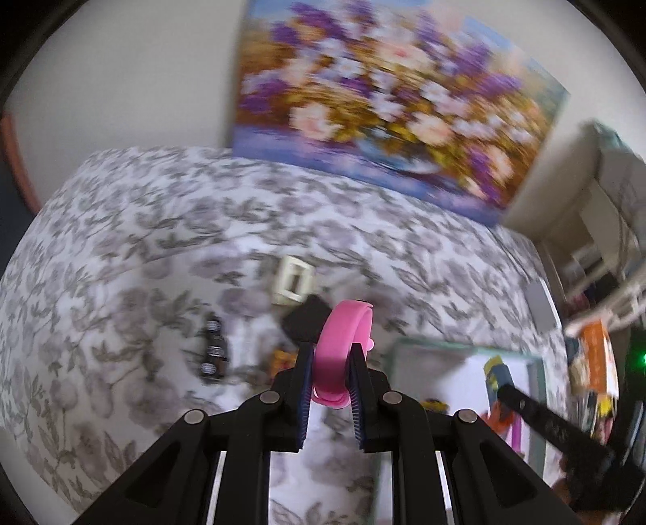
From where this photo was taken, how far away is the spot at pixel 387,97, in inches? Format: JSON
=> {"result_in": 12.1}
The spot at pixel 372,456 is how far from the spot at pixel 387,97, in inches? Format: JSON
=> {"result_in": 19.5}
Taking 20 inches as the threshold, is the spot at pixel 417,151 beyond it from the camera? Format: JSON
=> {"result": false}
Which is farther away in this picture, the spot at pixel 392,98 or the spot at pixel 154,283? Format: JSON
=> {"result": "spot at pixel 392,98"}
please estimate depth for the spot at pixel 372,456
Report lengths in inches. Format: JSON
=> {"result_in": 8.4}
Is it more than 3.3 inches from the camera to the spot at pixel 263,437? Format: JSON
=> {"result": false}
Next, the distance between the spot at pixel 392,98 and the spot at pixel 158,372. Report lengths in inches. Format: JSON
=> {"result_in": 19.7}
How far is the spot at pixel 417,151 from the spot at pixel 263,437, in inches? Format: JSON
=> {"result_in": 18.0}
